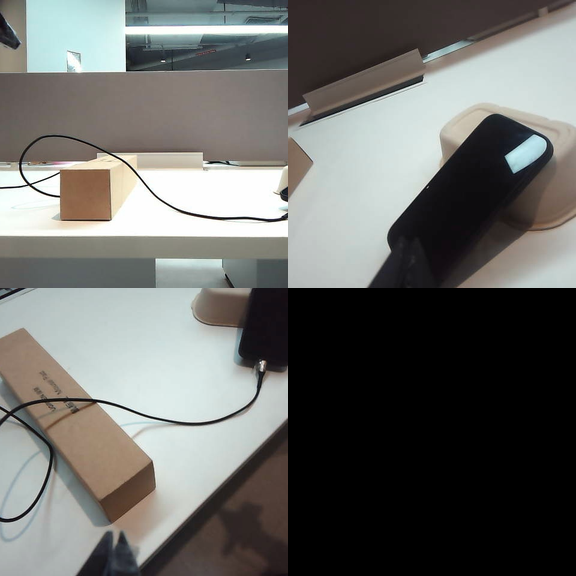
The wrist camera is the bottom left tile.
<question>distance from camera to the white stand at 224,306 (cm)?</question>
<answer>47.1 cm</answer>
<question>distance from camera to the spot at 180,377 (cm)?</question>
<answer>42.4 cm</answer>
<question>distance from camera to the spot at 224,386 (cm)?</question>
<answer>41.1 cm</answer>
